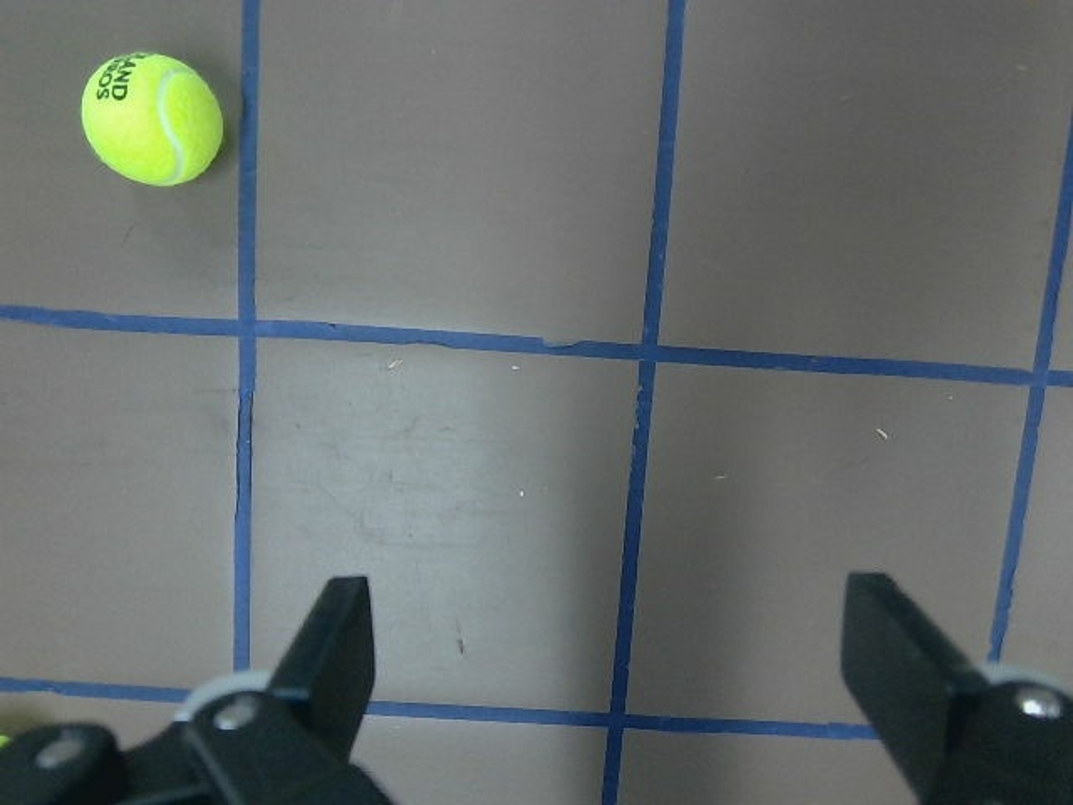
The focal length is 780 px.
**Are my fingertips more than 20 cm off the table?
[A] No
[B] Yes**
B

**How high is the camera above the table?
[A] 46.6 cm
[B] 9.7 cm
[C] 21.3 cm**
A

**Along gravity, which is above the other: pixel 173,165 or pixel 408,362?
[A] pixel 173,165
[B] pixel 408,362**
A

